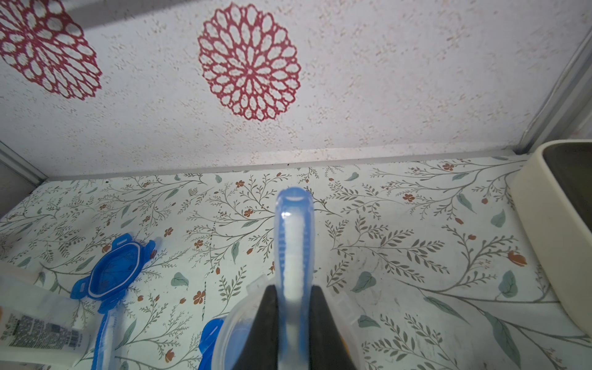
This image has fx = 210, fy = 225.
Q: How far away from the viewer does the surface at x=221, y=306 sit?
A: 0.269 m
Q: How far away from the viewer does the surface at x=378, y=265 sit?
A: 0.265 m
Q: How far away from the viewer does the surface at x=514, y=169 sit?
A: 0.315 m
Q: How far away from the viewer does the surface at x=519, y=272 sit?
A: 0.229 m
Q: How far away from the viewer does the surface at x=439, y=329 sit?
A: 0.212 m
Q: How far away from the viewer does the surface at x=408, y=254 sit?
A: 0.266 m
